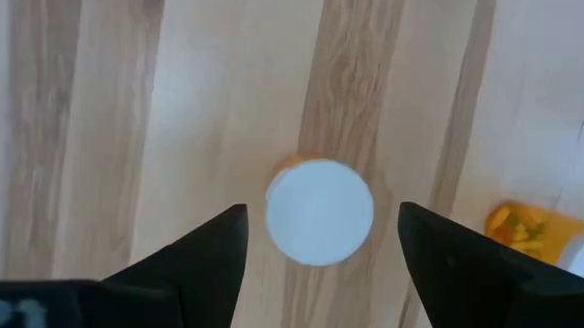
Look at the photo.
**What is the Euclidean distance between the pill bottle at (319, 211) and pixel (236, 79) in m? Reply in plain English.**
Estimated: 0.099 m.

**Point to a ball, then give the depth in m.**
There isn't a ball in this view.

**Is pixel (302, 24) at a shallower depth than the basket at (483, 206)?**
I can't tell, because I don't see any basket.

